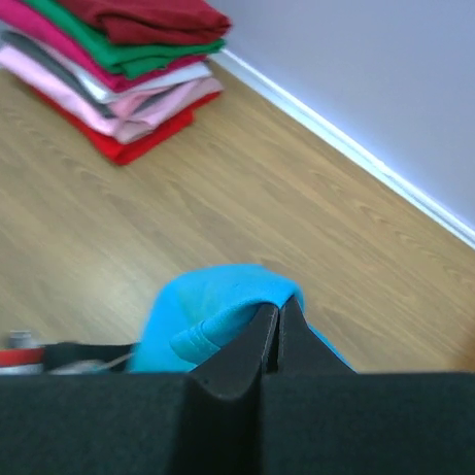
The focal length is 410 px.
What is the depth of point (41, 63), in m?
0.590
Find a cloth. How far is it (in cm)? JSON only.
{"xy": [128, 21], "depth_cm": 48.3}
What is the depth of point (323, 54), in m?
0.603
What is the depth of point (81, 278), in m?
0.528
